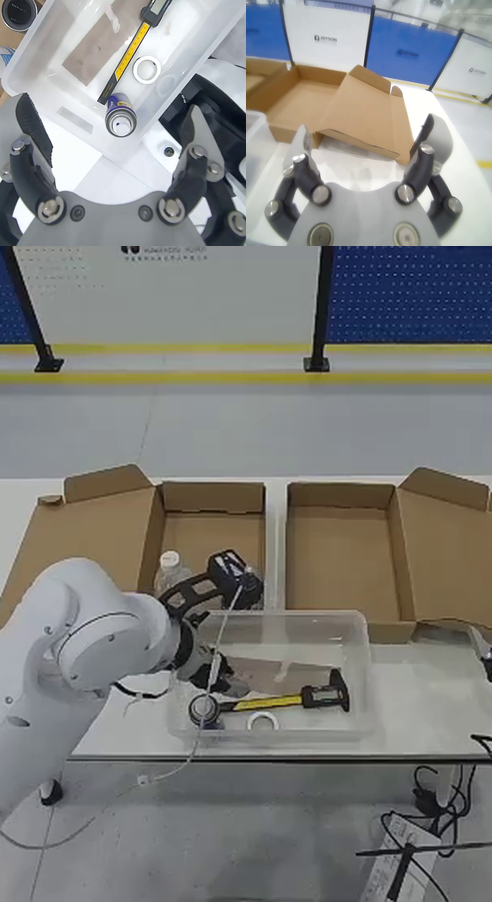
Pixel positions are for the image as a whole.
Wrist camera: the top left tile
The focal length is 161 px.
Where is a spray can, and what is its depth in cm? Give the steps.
Position in the image: (120, 117)
Edges: (105, 115), (135, 115)
Size in the image = 135 - 105 = 30 px
Actual size ≈ 4.0 cm
Distance from the camera = focal length * actual size / size in the image = 161 * 4.0 / 30 = 21.5 cm
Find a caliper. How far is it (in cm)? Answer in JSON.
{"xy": [138, 39], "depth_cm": 27.5}
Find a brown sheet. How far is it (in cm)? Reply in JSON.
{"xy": [105, 36], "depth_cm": 27.9}
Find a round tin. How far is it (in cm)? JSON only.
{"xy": [18, 10], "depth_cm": 21.1}
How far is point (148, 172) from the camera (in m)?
1.147
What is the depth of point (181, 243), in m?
0.051
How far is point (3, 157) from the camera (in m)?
0.086
